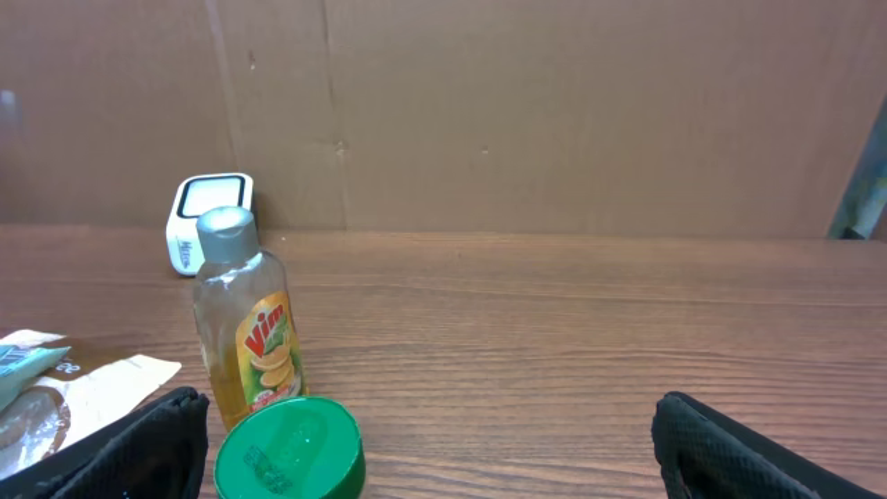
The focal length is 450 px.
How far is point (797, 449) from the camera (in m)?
0.302
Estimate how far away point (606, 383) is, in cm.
36.2
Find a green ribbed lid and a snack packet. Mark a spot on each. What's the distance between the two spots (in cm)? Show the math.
Green ribbed lid: at (291, 452), depth ≈ 20.7 cm
Snack packet: at (88, 392), depth ≈ 34.9 cm
Offset across the image ≈ 20.8 cm
Depth offset = 34.9 - 20.7 = 14.2 cm
Distance = sqrt(offset across the image^2 + depth offset^2) = sqrt(20.8^2 + 14.2^2) = 25.2 cm
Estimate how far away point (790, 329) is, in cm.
42.4
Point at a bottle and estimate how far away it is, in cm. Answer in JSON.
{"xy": [241, 297], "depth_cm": 26.2}
